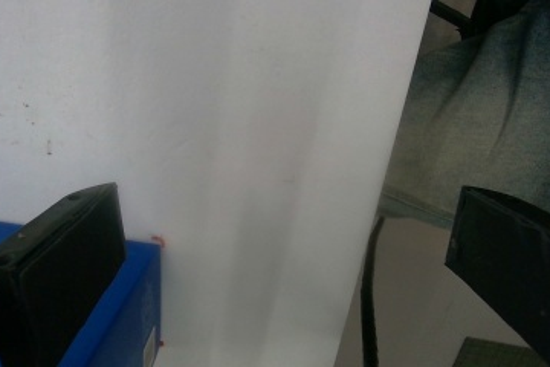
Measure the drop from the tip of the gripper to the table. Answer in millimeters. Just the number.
99
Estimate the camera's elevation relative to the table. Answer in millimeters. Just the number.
205
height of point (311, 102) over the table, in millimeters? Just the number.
0
